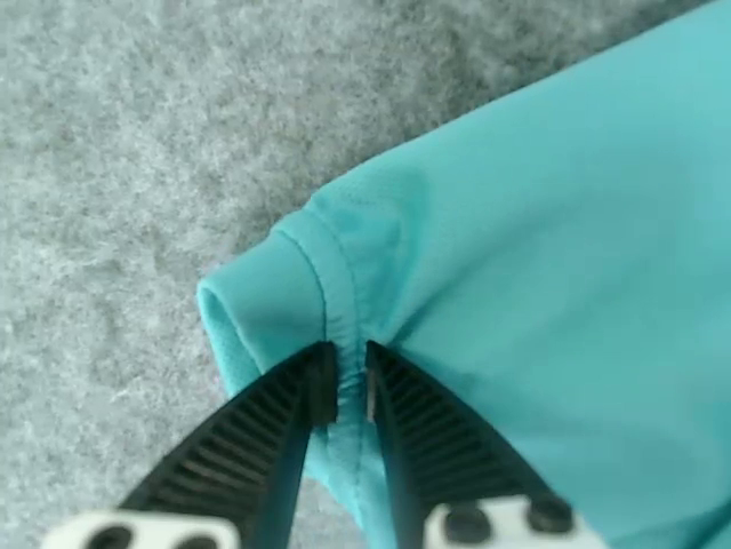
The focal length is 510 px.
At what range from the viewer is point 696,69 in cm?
10.8

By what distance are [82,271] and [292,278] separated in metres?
0.052

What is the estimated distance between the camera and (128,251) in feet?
0.401

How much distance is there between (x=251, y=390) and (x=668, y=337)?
96mm

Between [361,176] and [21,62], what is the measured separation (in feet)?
0.259

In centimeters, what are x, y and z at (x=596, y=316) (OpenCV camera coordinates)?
(5.5, 0.9, 12.1)

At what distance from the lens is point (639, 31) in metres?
0.109

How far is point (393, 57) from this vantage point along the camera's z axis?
0.366 feet

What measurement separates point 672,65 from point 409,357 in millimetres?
84

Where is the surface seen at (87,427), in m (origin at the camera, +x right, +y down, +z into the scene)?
(-0.071, 0.039, 0.133)

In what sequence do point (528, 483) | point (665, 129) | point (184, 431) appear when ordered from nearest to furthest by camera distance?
point (528, 483) < point (665, 129) < point (184, 431)

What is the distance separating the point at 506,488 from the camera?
82 mm

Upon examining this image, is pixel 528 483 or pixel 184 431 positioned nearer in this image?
pixel 528 483

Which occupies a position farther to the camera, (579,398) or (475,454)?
(579,398)

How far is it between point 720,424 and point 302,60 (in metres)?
0.130

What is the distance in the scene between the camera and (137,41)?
0.112 m

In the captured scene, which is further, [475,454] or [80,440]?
[80,440]

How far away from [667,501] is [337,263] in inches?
4.04

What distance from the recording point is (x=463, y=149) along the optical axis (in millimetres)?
112

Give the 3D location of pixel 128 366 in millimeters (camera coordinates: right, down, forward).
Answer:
(-59, 23, 129)

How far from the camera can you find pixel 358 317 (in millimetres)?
119

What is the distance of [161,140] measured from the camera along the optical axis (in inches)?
4.60

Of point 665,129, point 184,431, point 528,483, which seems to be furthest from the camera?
point 184,431
